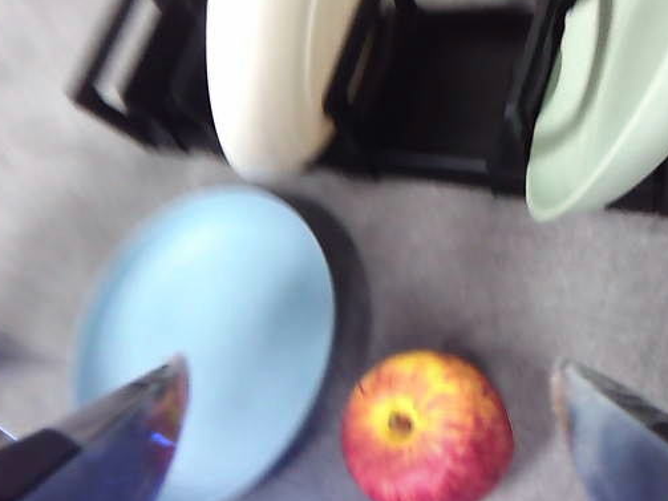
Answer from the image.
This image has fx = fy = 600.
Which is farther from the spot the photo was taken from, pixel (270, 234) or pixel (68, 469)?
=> pixel (270, 234)
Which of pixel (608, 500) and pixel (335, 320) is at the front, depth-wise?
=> pixel (608, 500)
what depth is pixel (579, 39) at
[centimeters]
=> approximately 31.8 cm
